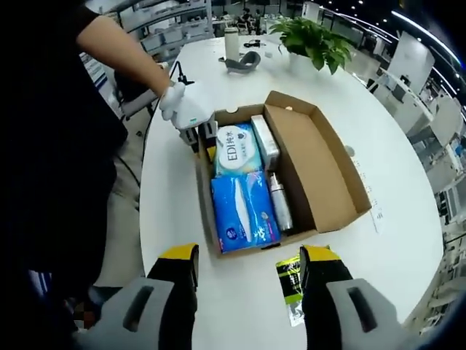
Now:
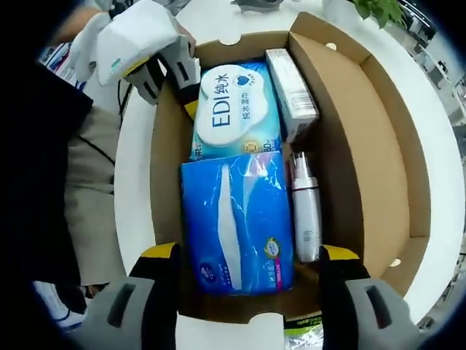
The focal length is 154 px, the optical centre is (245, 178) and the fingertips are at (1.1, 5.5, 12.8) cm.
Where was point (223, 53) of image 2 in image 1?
[228, 118]
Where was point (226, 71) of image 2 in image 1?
[231, 130]
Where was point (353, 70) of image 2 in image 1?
[303, 120]
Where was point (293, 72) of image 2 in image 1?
[266, 129]
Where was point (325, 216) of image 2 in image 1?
[290, 203]
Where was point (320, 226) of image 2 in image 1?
[288, 208]
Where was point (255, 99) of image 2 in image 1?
[248, 146]
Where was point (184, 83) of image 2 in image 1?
[209, 135]
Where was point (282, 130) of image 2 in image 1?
[261, 162]
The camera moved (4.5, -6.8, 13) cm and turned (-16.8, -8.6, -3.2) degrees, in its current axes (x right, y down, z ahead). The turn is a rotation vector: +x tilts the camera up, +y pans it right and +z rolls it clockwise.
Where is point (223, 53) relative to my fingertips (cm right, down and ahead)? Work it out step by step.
Match in image 1: (228, 118)
Lens distortion: too large to triangulate
Depth by eye ~ 14.9 cm
Right of the camera ~ -2.9 cm
Down from the camera ~ -16.1 cm
Offset = (right, down, depth) - fingertips = (-2.9, -16.1, 14.9) - (1.1, 5.5, 12.8) = (-4.0, -21.6, 2.1) cm
Between the fingers? no
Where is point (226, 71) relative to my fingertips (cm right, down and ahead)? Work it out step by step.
Match in image 1: (231, 130)
Lens distortion: too large to triangulate
Depth by eye ~ 15.0 cm
Right of the camera ~ -2.2 cm
Down from the camera ~ -12.6 cm
Offset = (right, down, depth) - fingertips = (-2.2, -12.6, 15.0) - (1.1, 5.5, 12.8) = (-3.3, -18.1, 2.2) cm
Between the fingers? no
